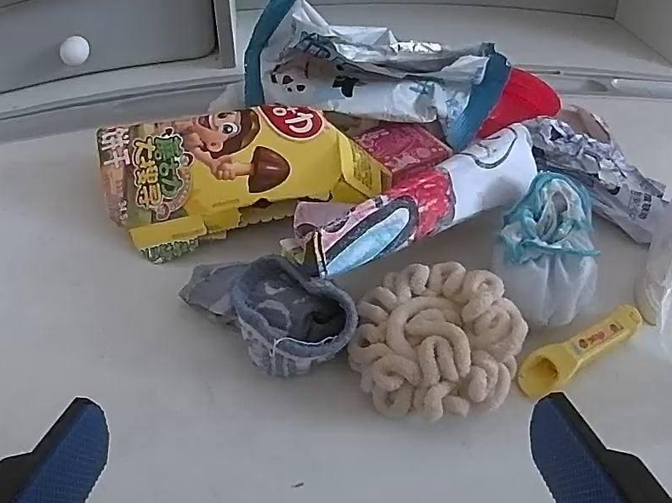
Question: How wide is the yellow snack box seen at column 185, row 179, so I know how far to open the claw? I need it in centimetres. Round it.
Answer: Around 6 centimetres, I'd say.

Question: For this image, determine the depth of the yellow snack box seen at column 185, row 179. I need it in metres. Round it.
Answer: It's about 0.26 metres away.

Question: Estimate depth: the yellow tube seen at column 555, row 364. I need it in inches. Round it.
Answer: Roughly 8 inches.

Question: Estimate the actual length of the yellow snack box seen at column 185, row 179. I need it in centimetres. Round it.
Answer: Maybe 14 centimetres.

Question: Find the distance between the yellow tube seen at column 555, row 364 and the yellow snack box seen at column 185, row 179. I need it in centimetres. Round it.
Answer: 20 centimetres

